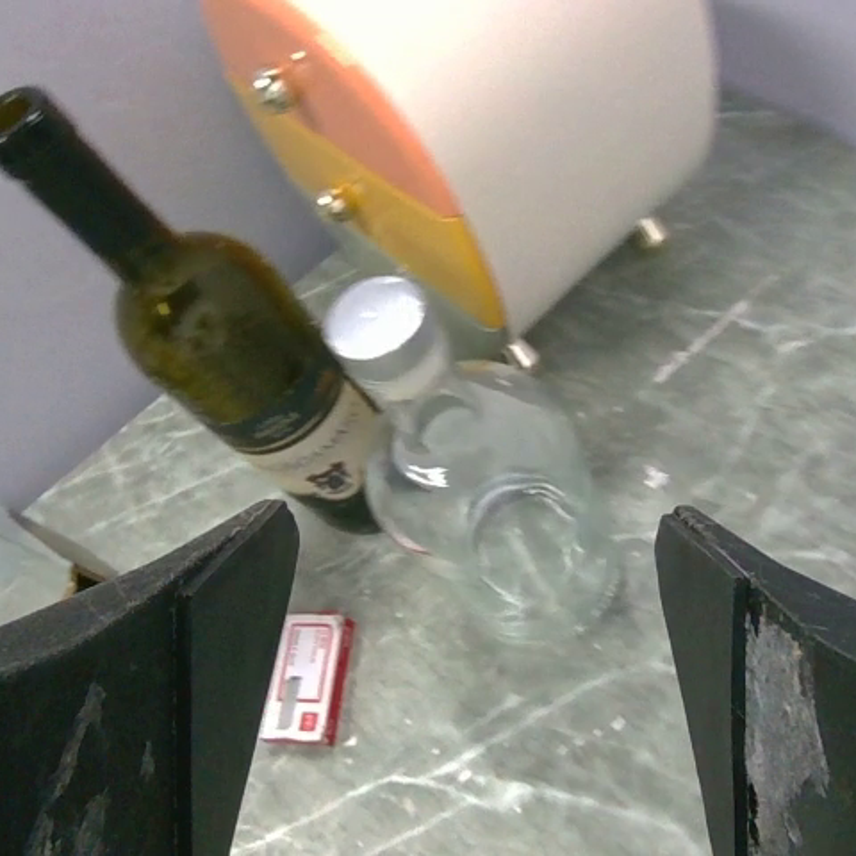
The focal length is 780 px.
- If a hand at the photo's centre retreats from the dark bottle @ (222,337), does it go left or right?
- Right.
- From the camera's viewpoint, would 'go right of the dark bottle @ (222,337)' be a good hint for finding the silver cap @ (384,334)?
- Yes.
